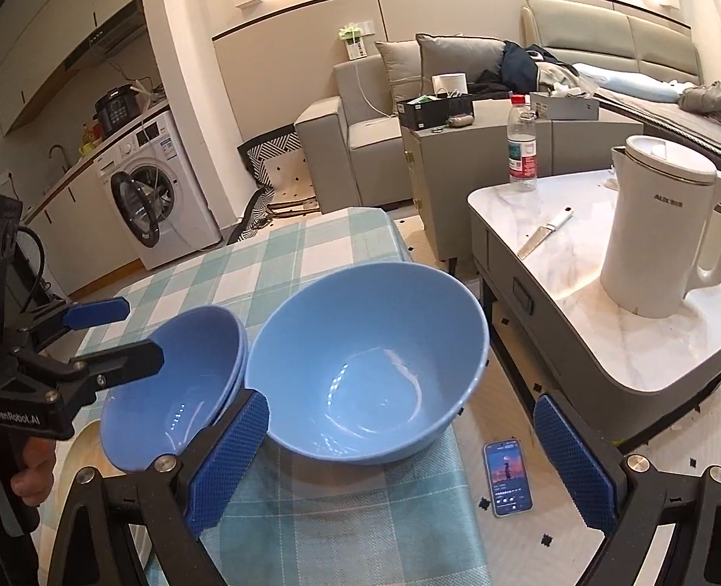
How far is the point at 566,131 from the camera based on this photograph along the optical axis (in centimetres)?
67.4

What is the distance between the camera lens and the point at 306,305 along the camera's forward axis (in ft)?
0.91

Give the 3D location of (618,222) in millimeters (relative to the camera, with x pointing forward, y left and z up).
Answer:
(340, -344, 100)

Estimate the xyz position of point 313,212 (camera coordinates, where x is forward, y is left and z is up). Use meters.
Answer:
(1.729, 0.258, 0.430)

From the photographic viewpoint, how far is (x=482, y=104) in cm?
92.8

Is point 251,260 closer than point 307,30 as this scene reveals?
Yes

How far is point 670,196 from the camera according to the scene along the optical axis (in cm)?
23.4

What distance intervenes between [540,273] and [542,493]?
435 millimetres

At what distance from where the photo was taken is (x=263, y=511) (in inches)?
8.63

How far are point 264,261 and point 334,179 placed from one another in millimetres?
980

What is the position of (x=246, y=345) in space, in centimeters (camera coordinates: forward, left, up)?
(23.7, 8.7, -3.9)

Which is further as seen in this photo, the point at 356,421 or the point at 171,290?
the point at 171,290

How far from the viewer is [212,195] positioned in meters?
1.64

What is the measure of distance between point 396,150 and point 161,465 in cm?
140.8

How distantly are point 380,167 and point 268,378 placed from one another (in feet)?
4.22

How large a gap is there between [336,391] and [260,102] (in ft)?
6.87

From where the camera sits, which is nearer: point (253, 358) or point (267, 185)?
point (253, 358)

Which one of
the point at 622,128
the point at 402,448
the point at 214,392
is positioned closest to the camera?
the point at 402,448

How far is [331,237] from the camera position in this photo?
0.52 metres

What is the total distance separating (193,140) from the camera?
1.43m

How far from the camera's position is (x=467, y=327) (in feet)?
0.72

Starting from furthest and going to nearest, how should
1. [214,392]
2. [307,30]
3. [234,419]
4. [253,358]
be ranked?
[307,30]
[214,392]
[253,358]
[234,419]

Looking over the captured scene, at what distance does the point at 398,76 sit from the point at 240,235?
1.21m
